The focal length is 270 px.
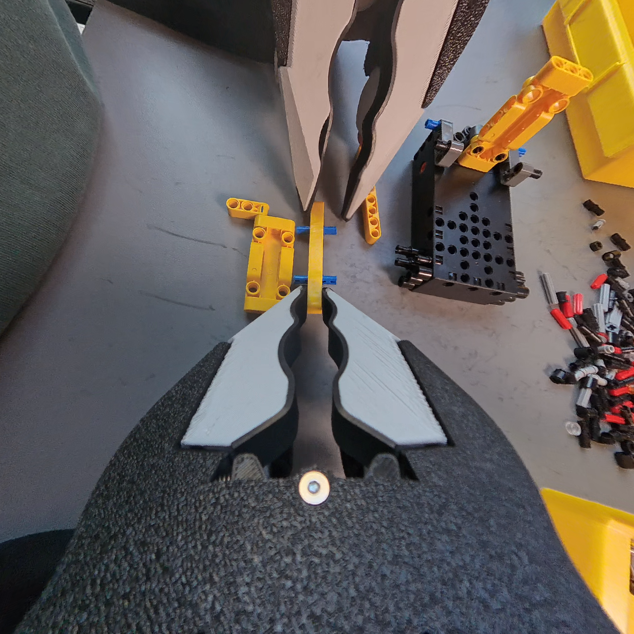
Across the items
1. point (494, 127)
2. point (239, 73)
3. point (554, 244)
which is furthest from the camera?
point (554, 244)

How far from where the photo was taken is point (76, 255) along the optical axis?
134mm

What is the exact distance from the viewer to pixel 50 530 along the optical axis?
0.109 m

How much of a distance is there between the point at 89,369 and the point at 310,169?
0.477 ft

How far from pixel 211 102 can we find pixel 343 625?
9.25 inches

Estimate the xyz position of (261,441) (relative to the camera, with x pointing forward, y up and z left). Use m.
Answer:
(0.067, -0.031, 0.014)

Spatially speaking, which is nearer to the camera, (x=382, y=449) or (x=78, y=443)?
(x=382, y=449)

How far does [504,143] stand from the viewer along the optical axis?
0.155 metres

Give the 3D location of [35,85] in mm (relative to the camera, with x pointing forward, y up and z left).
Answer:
(123, 107, 131)

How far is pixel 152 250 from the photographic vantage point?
0.467ft

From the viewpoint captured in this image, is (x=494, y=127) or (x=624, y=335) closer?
(x=494, y=127)

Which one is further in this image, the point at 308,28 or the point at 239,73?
the point at 239,73

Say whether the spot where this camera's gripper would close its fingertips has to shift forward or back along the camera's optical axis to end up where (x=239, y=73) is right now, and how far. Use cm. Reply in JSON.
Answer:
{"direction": "forward", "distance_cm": 2.7}

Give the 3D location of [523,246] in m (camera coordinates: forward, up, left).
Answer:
(0.199, 0.052, -0.154)

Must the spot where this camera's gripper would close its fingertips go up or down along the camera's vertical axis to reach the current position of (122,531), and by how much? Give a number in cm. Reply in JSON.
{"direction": "down", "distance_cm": 5.4}

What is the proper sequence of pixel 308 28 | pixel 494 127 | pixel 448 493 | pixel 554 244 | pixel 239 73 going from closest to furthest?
pixel 448 493 < pixel 308 28 < pixel 494 127 < pixel 239 73 < pixel 554 244

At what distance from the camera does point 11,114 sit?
11.5cm

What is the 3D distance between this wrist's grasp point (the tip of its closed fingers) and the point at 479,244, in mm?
102

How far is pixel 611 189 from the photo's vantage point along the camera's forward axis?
0.773 ft

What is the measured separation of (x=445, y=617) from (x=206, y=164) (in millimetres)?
200

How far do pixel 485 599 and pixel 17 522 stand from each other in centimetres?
16.6

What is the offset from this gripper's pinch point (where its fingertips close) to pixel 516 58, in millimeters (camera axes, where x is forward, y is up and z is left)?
(97, 228, -187)

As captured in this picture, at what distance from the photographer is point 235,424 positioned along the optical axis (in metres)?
0.068

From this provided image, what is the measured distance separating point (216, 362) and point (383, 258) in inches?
4.93

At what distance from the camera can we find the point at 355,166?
0.150 meters

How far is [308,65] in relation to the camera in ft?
0.375
